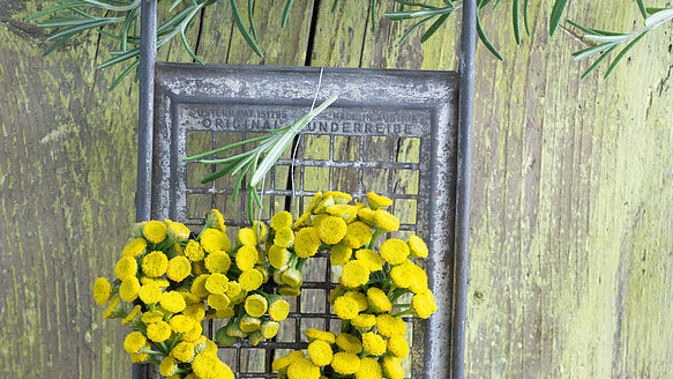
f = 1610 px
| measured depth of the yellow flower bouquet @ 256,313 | 59 cm |
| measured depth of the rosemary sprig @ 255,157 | 60 cm |
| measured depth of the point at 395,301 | 60 cm |
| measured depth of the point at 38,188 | 69 cm |
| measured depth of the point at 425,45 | 68 cm |
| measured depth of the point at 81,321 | 71 cm |
